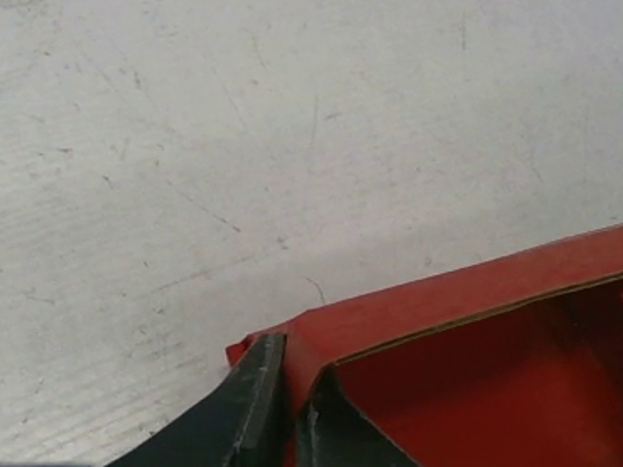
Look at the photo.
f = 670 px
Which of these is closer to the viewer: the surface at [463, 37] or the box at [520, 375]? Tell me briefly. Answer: The box at [520, 375], it seems.
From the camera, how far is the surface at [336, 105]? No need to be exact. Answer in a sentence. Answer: I'd estimate 27 cm.
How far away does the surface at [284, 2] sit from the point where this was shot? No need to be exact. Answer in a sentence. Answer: That's 28 cm.
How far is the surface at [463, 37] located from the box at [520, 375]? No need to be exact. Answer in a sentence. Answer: The distance is about 15 cm.
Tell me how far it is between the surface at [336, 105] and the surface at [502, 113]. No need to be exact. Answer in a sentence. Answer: My estimate is 8 cm.
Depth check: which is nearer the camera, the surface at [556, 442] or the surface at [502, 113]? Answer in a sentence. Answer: The surface at [556, 442] is in front.
